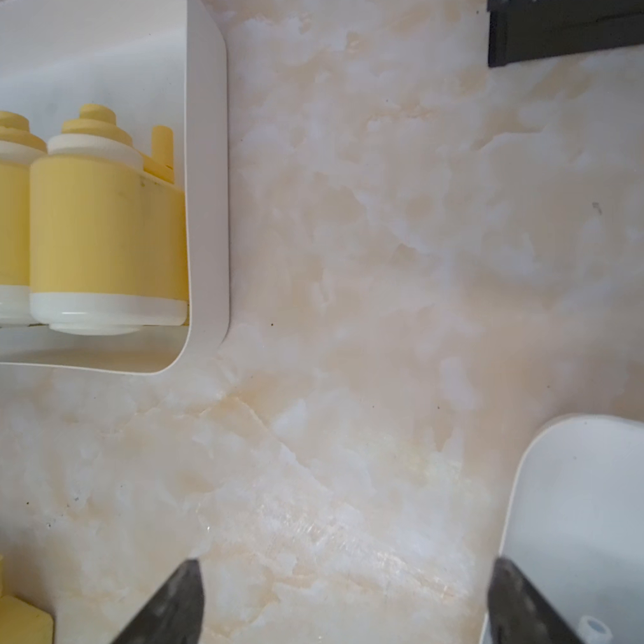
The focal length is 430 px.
What offset, measured in the gripper's frame, separates the fingertips from the white storage box at (114, 42), in inches? Tell me briefly.
=> Move 6 inches to the left, 5 inches up and 10 inches forward.
